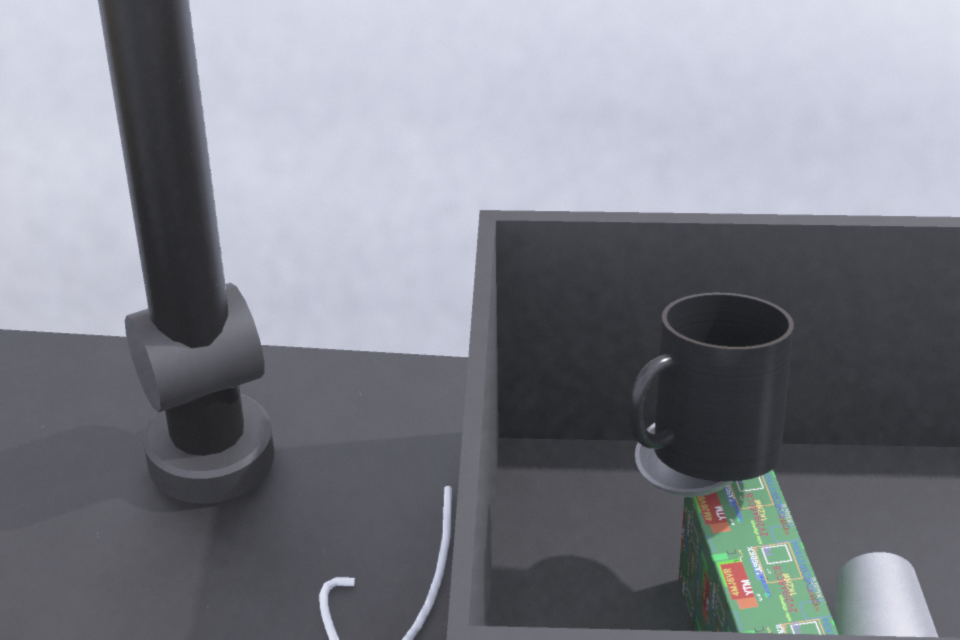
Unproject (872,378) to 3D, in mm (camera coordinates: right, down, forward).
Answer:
(298, 44, 1469)

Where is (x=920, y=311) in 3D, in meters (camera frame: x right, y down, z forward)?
(0.324, -0.006, 1.424)

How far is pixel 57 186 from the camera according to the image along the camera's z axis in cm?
188.8

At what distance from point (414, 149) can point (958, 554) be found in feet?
2.151

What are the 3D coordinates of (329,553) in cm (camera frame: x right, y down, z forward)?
(-11.2, 17.4, 144.2)

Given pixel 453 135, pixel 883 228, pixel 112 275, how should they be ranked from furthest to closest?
1. pixel 112 275
2. pixel 453 135
3. pixel 883 228

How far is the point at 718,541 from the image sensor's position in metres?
1.303

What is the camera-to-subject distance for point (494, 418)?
4.711 ft

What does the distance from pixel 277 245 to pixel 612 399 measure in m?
0.527

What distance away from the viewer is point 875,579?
1.318 metres

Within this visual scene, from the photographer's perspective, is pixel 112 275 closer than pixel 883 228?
No

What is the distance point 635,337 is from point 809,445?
0.176 meters

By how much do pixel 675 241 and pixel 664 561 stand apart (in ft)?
0.777

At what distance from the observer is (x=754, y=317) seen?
4.303 ft

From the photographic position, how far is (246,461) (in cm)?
147.1

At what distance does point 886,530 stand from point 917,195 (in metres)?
0.444

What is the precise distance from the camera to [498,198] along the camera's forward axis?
1839mm

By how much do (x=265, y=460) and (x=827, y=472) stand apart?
0.433 m

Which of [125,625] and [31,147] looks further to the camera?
[31,147]

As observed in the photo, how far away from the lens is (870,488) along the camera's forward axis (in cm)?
147.9

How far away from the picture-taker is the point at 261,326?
1.979 metres

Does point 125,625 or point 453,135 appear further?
point 453,135

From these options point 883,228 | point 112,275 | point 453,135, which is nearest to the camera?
point 883,228
